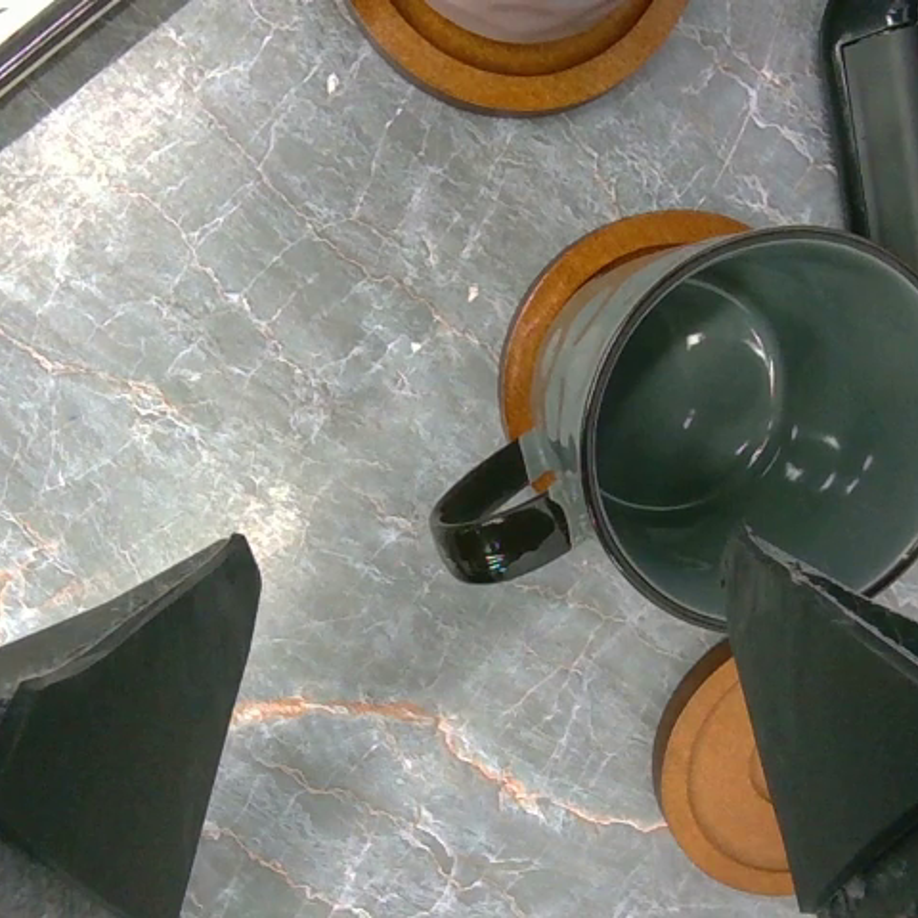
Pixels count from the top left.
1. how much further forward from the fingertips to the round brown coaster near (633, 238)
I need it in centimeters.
12.9
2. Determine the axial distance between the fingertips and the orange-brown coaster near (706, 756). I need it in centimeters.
2.3
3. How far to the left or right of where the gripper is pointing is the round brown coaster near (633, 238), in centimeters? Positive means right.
4.3
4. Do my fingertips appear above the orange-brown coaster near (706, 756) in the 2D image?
yes
